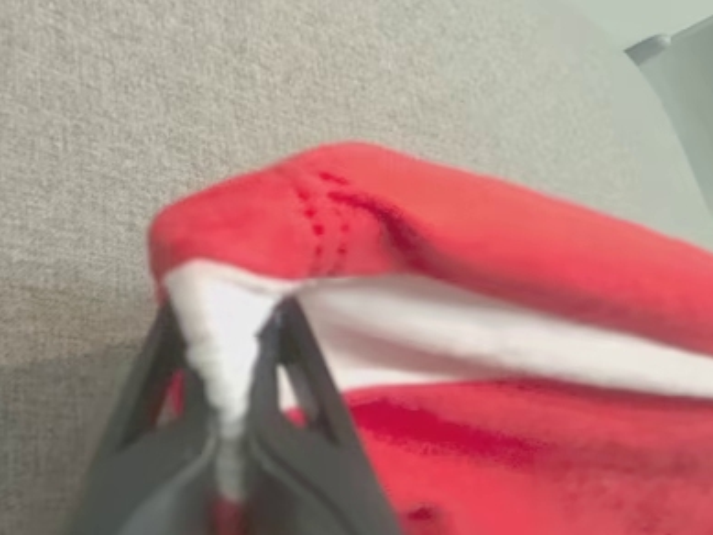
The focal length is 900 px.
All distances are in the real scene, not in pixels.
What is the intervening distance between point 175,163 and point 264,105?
48 millimetres

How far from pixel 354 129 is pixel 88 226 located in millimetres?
124

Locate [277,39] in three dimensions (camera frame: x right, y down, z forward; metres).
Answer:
(-0.025, -0.072, 0.281)

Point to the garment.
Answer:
[570, 497]

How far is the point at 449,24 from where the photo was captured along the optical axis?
0.399 meters

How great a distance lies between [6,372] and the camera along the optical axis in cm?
16.9

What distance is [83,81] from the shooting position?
20.8 cm

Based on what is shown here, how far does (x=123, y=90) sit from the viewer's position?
8.57 inches

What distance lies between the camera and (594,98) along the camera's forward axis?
531 millimetres

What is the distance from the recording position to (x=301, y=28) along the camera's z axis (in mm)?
294

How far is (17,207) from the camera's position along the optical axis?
182 millimetres

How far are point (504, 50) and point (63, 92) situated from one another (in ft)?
0.933

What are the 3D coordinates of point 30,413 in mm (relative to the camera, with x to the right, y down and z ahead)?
(-65, 29, 171)

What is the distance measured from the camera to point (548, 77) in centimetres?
47.9
